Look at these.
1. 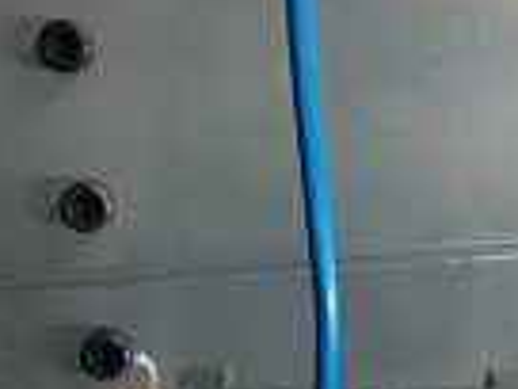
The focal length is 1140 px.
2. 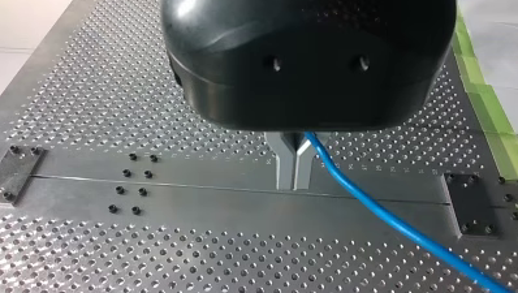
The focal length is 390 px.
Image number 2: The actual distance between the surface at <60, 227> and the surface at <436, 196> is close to 19.5 inches.
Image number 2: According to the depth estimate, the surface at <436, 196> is 21.2 inches from the camera.
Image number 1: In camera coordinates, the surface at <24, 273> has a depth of 9.1 inches.
